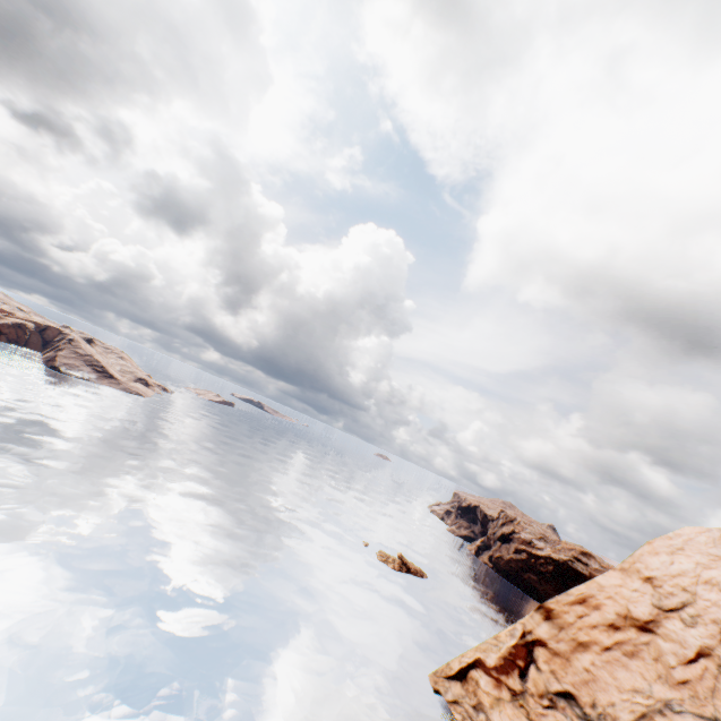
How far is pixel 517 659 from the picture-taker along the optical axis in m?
40.3

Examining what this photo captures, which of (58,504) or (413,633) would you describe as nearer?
(58,504)

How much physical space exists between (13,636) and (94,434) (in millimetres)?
52728

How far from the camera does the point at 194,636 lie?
3095 centimetres

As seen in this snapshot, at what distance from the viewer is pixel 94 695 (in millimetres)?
22864

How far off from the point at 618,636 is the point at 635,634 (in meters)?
1.61

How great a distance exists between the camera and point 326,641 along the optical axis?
3794cm

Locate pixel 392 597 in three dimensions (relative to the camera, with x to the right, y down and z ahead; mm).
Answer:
(4795, 36149, 54946)

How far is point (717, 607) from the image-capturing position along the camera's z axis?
3347cm

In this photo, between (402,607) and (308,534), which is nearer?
(402,607)

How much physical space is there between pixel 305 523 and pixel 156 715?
47847 millimetres

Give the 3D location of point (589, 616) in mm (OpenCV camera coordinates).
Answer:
(25373, 28556, 40126)

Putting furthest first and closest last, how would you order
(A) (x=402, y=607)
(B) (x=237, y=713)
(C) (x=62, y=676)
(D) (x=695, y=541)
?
(A) (x=402, y=607) > (D) (x=695, y=541) > (B) (x=237, y=713) > (C) (x=62, y=676)

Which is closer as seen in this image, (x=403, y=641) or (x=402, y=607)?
(x=403, y=641)

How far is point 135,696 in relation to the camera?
2388cm

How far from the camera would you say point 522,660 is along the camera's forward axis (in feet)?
133

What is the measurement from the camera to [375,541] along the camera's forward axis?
255ft

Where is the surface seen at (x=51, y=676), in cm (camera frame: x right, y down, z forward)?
(-1958, 2008, 2292)

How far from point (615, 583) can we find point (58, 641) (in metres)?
53.1

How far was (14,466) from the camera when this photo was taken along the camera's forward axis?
149ft

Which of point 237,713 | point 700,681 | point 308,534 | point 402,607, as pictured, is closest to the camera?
point 237,713

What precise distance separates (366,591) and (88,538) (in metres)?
36.3

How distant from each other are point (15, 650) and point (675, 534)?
61.8m
